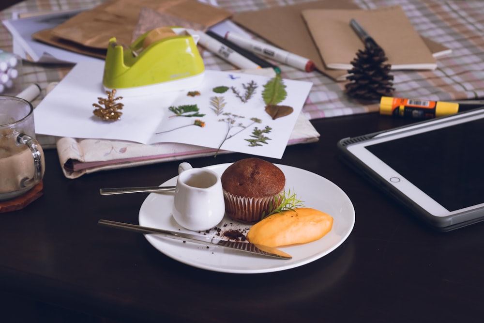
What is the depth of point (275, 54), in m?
1.184
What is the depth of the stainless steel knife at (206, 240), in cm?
58.8
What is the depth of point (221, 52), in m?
1.200
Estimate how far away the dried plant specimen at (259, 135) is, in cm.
83.3
